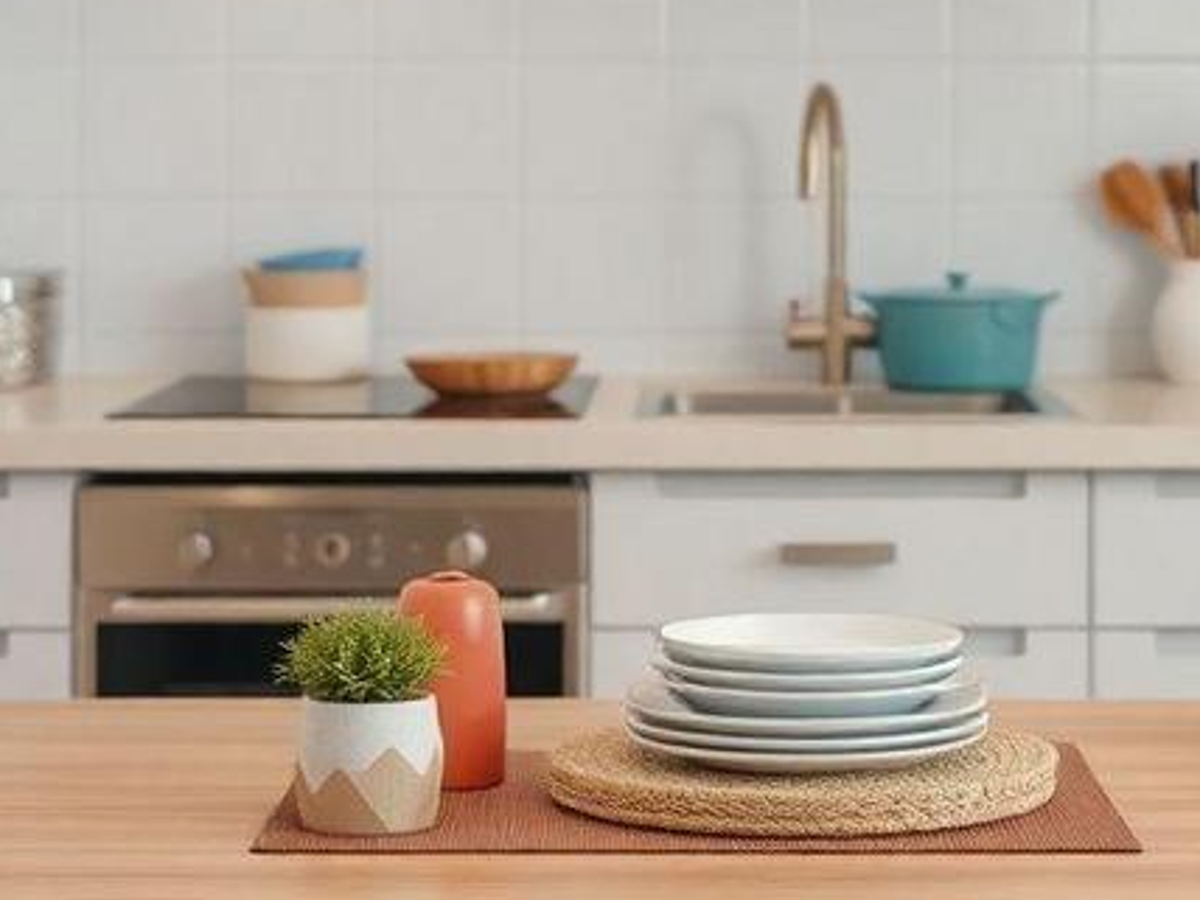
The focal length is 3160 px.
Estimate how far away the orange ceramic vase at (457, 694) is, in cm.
215.0
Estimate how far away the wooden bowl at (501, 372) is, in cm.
400.0
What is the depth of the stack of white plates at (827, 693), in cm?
210.2
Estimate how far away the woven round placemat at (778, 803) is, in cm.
205.1
